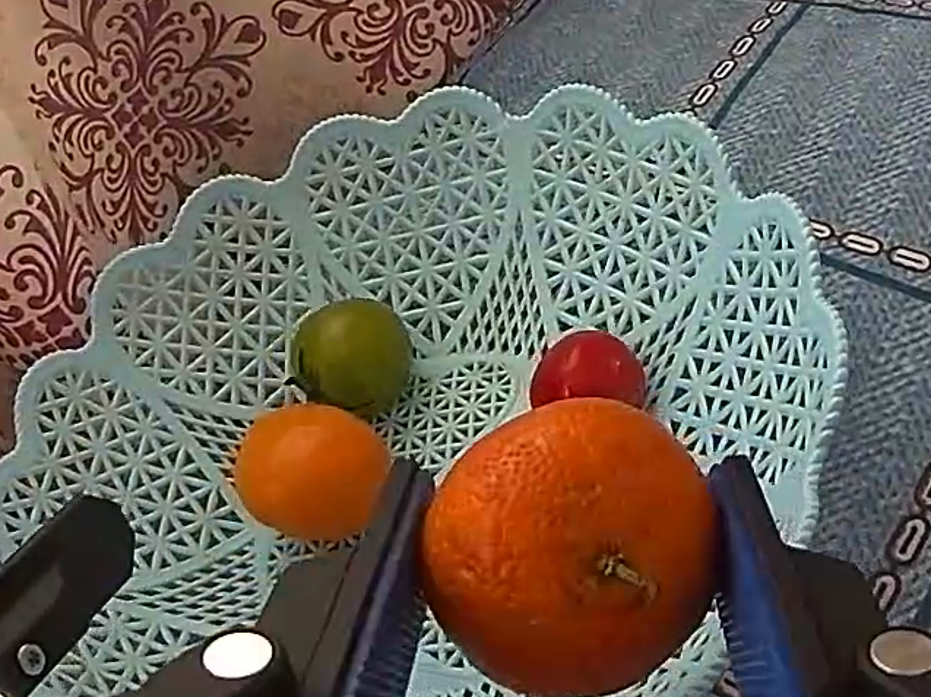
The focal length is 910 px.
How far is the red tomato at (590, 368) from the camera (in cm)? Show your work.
Real span ≈ 2.7 cm
Opposite edges: (537, 368), (645, 370)
Span in the image = √((645 − 537)² + (370 − 368)²) = 108 px
Distance = focal length × real span / span in the image = 910 × 2.7 / 108 = 22.8 cm
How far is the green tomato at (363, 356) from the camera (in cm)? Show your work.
Real span ≈ 3.4 cm
Opposite edges: (293, 335), (410, 370)
Span in the image = √((410 − 293)² + (370 − 335)²) = 122 px
Distance = focal length × real span / span in the image = 910 × 3.4 / 122 = 25.4 cm
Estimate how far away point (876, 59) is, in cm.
31.2
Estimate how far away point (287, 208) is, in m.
0.28
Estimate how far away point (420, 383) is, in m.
0.26
